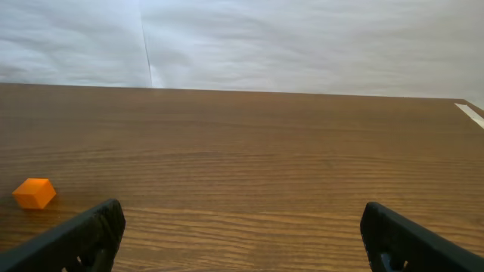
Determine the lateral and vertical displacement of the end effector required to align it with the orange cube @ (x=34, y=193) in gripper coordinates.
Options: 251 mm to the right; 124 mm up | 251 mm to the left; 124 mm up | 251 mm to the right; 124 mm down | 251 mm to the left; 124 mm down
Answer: 251 mm to the left; 124 mm down
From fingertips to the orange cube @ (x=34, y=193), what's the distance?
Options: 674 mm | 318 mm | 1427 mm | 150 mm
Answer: 318 mm
